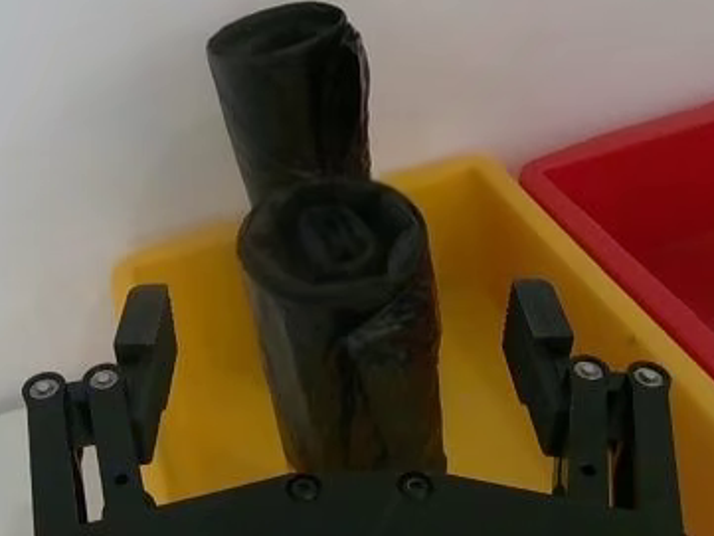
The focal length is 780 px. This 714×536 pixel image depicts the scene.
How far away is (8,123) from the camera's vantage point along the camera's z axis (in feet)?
0.903

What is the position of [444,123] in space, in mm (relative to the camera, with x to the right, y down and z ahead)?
(38, -64, 342)

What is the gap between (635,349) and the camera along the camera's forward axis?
260mm

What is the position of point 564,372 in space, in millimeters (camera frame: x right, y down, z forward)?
(41, 21, 158)

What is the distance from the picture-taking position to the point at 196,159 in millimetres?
312

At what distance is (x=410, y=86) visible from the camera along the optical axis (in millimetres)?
327

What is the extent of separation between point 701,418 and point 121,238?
227 mm

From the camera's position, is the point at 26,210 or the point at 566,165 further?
the point at 566,165

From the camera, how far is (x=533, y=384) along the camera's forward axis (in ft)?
0.537

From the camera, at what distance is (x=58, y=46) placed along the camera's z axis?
0.881 feet

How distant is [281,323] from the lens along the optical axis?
6.26 inches

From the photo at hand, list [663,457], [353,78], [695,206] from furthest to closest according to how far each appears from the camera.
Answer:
[695,206] → [353,78] → [663,457]

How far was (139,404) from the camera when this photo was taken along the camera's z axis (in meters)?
0.156

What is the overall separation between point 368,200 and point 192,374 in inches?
8.65

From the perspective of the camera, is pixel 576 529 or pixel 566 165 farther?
pixel 566 165

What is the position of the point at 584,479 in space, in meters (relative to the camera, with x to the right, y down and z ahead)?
(0.040, 0.038, 0.143)

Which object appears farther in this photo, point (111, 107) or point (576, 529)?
point (111, 107)

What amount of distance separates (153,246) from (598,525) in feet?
0.831

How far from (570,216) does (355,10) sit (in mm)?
121

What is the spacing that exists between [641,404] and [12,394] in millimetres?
293

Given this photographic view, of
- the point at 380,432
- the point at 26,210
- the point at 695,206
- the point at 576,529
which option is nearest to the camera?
the point at 576,529

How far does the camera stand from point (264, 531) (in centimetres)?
11.6
